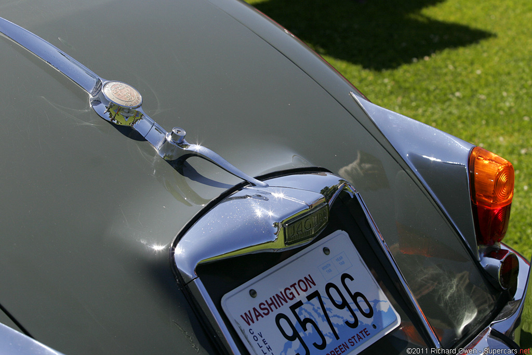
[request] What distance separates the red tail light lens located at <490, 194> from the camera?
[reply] 107.5 centimeters.
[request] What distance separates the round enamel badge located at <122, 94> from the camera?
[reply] 93.6 centimeters.
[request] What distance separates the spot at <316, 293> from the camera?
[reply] 94.0 centimeters.
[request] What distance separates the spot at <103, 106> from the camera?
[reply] 93.3 centimeters.
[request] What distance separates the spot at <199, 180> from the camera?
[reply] 92.8 centimeters.
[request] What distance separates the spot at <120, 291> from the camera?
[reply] 85.8 centimeters.
